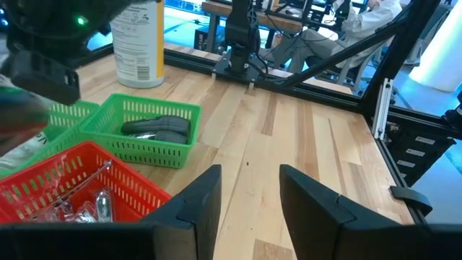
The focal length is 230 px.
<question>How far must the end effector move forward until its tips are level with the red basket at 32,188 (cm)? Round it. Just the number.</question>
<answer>12</answer>
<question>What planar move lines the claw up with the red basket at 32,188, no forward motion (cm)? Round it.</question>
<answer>22 to the left, 9 down</answer>
